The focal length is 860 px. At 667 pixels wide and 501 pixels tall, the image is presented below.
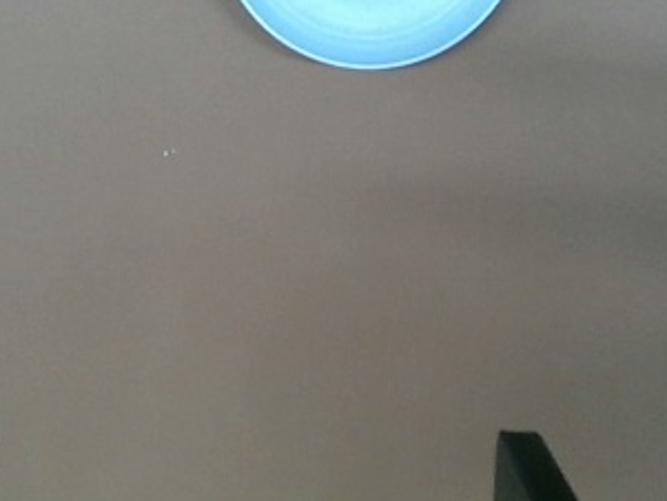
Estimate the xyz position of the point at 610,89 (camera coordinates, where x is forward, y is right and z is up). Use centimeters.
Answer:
(58.9, 19.0, 11.1)

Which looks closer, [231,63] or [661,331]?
[231,63]

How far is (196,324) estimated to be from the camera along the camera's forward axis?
0.644 m

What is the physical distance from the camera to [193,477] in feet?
2.272

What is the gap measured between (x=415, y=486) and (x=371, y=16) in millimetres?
369

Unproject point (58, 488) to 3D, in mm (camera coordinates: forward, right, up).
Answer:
(693, -218, -187)

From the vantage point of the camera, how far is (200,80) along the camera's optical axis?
57.6 centimetres

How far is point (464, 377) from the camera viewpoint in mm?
666

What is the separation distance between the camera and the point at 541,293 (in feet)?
2.109

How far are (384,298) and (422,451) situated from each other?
5.22 inches

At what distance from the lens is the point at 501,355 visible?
660 millimetres

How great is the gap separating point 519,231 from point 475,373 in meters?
0.116

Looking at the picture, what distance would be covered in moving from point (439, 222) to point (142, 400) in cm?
26.3

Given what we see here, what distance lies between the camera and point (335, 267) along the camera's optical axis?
630mm

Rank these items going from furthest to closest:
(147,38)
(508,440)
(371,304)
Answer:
(371,304) → (147,38) → (508,440)

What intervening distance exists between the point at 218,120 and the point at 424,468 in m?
0.317

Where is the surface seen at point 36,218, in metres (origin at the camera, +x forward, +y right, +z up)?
(0.610, -0.214, 0.023)

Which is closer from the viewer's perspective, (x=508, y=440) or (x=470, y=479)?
(x=508, y=440)

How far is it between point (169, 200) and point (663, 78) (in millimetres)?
353

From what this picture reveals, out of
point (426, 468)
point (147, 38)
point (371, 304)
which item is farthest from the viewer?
point (426, 468)

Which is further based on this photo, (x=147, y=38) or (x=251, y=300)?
(x=251, y=300)

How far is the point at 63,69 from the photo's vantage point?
570 mm

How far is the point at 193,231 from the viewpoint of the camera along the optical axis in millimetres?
617
